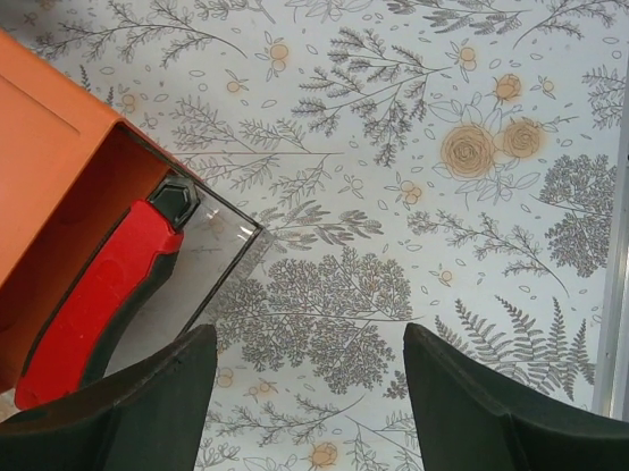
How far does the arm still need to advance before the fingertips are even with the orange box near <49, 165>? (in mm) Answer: 71 millimeters
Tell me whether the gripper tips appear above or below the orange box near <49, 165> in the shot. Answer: below
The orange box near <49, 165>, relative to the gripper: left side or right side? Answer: left
